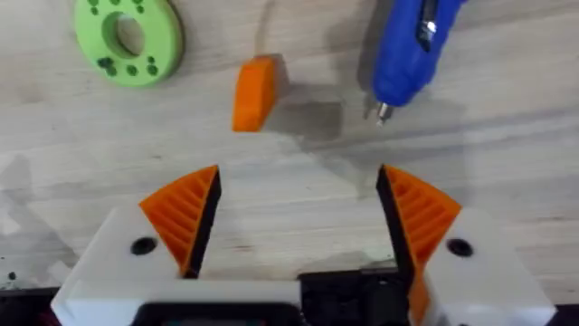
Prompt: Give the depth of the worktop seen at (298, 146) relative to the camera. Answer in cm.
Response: approx. 32.7 cm

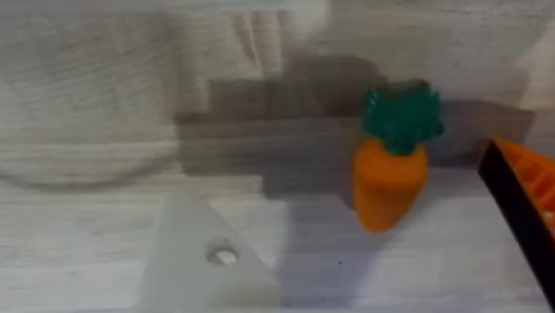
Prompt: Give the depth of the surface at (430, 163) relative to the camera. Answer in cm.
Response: approx. 19.2 cm

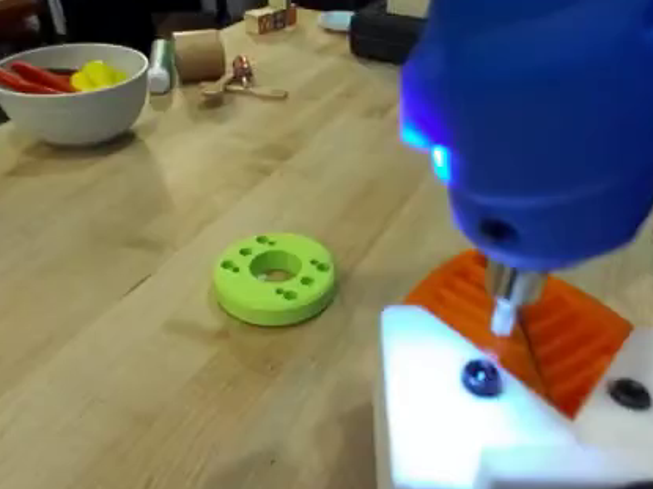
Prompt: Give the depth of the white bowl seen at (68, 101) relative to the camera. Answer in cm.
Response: approx. 53.7 cm

